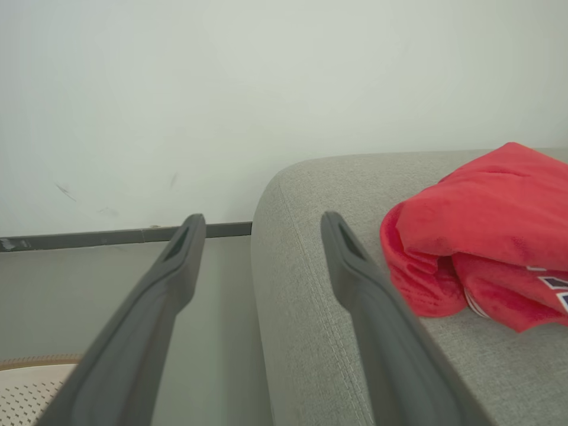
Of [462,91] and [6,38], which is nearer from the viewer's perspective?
[6,38]

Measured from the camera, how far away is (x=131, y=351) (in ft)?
0.191

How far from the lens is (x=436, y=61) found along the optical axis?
68.1 centimetres

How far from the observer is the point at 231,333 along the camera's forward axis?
606 mm

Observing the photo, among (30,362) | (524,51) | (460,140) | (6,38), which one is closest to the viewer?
(30,362)

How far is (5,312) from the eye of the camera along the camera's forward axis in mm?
570

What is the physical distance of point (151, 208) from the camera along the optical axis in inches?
29.78

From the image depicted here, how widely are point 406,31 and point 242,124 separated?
37.7 centimetres

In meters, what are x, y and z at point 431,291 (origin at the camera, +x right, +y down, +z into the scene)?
(0.110, 0.059, 0.229)

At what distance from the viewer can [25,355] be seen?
49.9 centimetres

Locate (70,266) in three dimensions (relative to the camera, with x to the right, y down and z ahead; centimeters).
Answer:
(-56.4, 14.0, 70.2)

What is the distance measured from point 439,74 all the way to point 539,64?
242 mm

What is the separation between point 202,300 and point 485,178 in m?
0.598

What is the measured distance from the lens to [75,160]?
64.6cm

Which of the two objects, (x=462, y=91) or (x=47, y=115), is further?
(x=462, y=91)

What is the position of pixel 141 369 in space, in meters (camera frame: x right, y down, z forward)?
(-0.031, 0.034, 0.058)

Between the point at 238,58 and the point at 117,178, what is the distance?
400 mm

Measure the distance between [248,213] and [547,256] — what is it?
0.696 metres

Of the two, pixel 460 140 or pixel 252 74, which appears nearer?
pixel 252 74

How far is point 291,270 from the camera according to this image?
1.081 ft

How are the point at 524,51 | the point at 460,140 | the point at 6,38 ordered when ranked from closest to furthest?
the point at 6,38 → the point at 524,51 → the point at 460,140

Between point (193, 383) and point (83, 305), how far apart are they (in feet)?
1.094

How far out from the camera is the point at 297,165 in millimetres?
486
